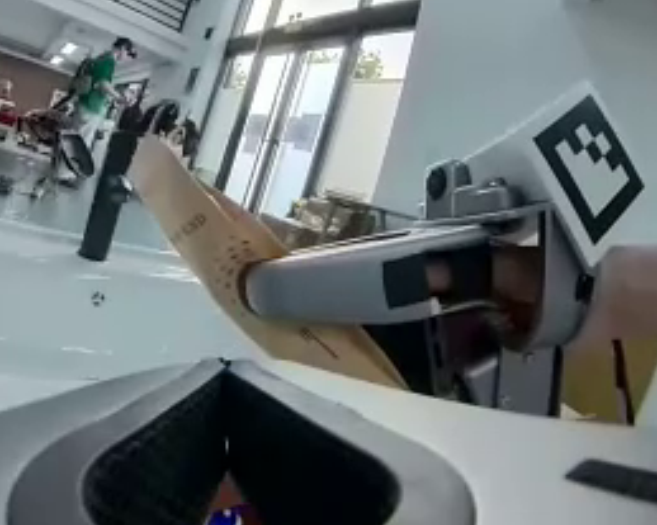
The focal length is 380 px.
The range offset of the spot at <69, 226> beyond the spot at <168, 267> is 151 centimetres.
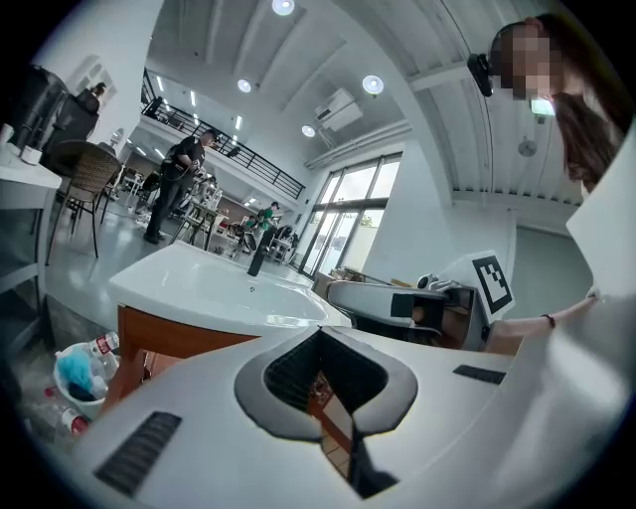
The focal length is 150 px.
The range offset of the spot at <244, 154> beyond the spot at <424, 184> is 254 centimetres.
